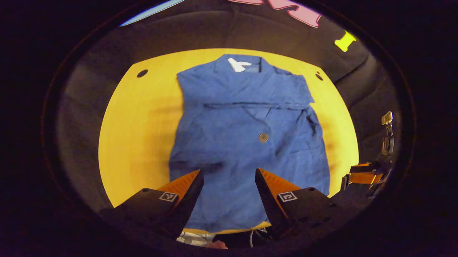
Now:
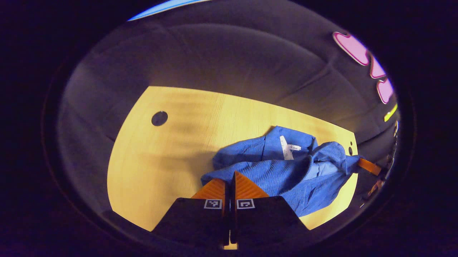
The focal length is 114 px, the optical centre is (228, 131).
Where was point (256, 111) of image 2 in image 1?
[208, 58]
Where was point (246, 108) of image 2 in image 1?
[199, 58]
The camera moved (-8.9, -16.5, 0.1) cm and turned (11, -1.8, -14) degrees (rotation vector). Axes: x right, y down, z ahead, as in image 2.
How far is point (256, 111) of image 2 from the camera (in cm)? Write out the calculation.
In image 1: (208, 58)
Lens distortion: too large to triangulate
Estimated depth ≈ 38.4 cm
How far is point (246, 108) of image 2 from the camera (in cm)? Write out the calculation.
In image 1: (199, 58)
Lens distortion: too large to triangulate
Estimated depth ≈ 38.5 cm
